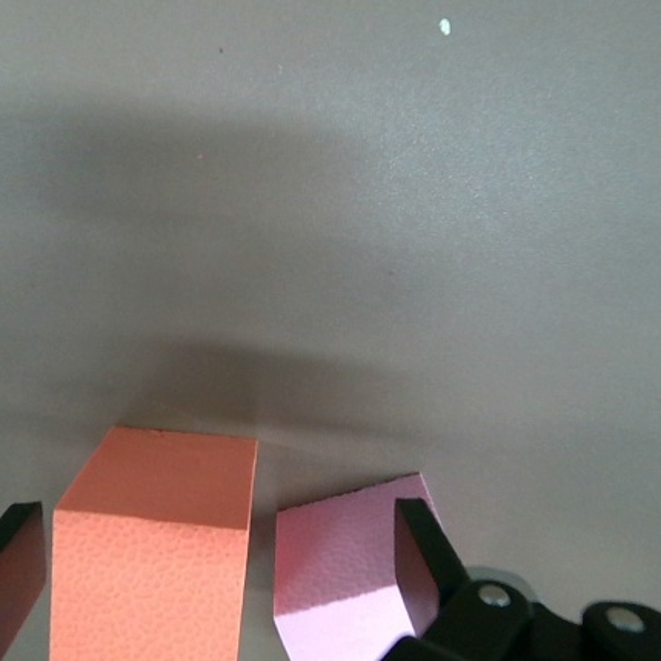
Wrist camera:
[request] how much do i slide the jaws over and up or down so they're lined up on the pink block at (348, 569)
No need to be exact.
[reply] The move is 4 centimetres right and 3 centimetres down.
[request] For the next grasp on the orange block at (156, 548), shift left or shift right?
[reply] Pretty sure it's left.
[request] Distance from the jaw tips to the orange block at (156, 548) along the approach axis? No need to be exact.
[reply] 1 centimetre more.
